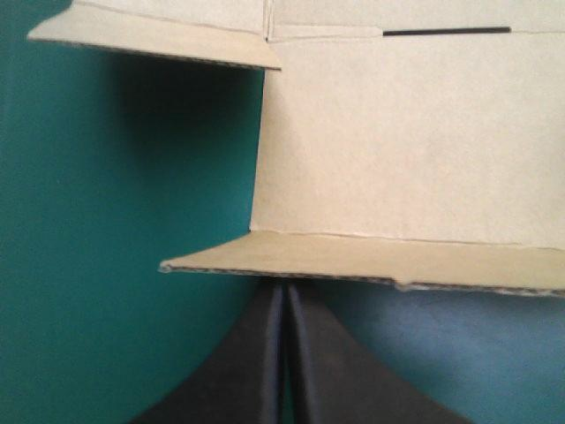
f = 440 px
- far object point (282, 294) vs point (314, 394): point (282, 294)
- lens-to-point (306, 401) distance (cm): 6
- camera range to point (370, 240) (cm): 18
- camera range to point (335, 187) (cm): 20
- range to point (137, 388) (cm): 19
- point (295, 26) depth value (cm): 22
